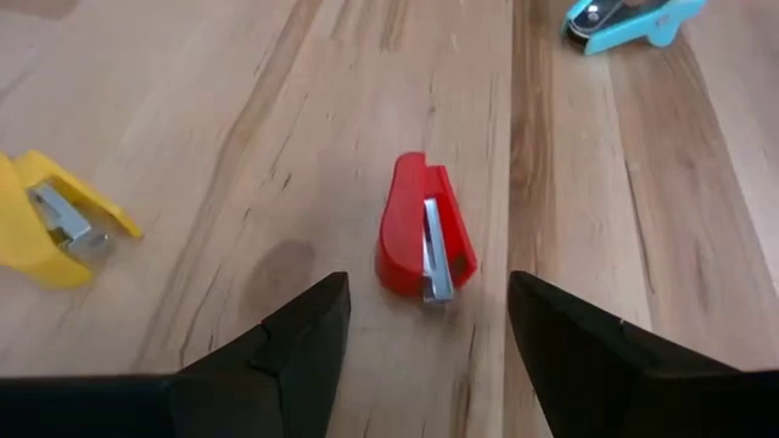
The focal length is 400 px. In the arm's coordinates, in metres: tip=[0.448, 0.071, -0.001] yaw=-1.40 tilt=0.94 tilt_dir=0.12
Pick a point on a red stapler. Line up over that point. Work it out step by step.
Red stapler: at (422, 245)
Spot straight below the gripper: (434, 286)
Gap right in the image ≈ -0.005 m
Gap up in the image ≈ 0.006 m
Image right, in the arm's axes = (cos(yaw), sin(yaw)) = (cos(-1.40), sin(-1.40)) = (0.170, -0.985)
Image up, in the arm's axes = (-sin(yaw), cos(yaw)) = (0.985, 0.170)
Move = gap right · image right + gap up · image up = -0.005 · (0.170, -0.985) + 0.006 · (0.985, 0.170) = (0.005, 0.006) m
Goal = tip + move = (0.448, 0.071) + (0.005, 0.006) = (0.453, 0.077) m
Length of the move = √(0.005² + 0.006²) = 0.008 m
Lined up before moving (within 0.02 m)? 0.008 < 0.02, so yes
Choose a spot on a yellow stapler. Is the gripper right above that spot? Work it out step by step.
Yellow stapler: at (55, 219)
Spot straight below the gripper: (434, 286)
Gap right in the image ≈ -0.101 m
Gap up in the image ≈ 0.011 m
Image right, in the arm's axes = (cos(yaw), sin(yaw)) = (cos(-1.40), sin(-1.40)) = (0.170, -0.985)
Image up, in the arm's axes = (-sin(yaw), cos(yaw)) = (0.985, 0.170)
Move = gap right · image right + gap up · image up = -0.101 · (0.170, -0.985) + 0.011 · (0.985, 0.170) = (-0.006, 0.101) m
Goal = tip + move = (0.448, 0.071) + (-0.006, 0.101) = (0.442, 0.172) m
Length of the move = √((-0.006)² + 0.101²) = 0.101 m
Lined up (within 0.02 m)? 0.101 ≥ 0.02, so no
